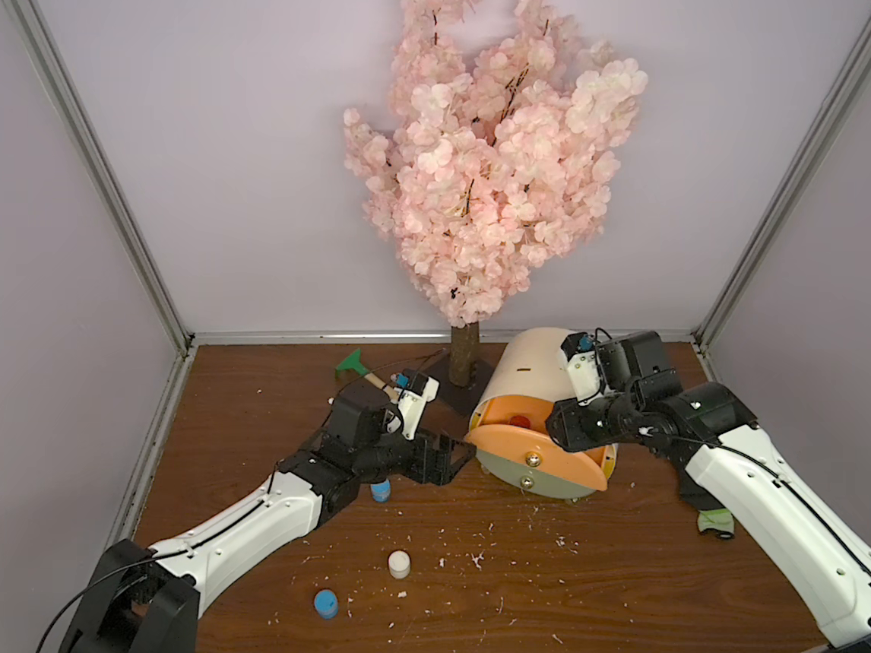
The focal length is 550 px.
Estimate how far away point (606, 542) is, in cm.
92.7
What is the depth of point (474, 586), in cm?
88.3
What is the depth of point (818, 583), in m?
0.435
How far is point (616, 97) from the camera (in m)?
0.614
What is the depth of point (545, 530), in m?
0.941
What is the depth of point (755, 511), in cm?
47.6
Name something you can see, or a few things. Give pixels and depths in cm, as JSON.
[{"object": "pink cherry blossom tree", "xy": [489, 166], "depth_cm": 64.1}]
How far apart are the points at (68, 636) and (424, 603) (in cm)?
52.6
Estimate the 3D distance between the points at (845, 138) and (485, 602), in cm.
92.8
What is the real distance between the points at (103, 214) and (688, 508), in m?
1.157
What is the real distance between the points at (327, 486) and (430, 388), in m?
0.212
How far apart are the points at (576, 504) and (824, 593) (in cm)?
53.4
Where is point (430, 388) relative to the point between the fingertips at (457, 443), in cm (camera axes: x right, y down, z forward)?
-4.3, -8.2, -6.6
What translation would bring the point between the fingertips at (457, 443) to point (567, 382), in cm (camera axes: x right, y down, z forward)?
13.2, -8.9, -10.5
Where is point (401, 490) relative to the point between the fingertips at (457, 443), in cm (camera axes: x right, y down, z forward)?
-8.6, 10.1, 16.5
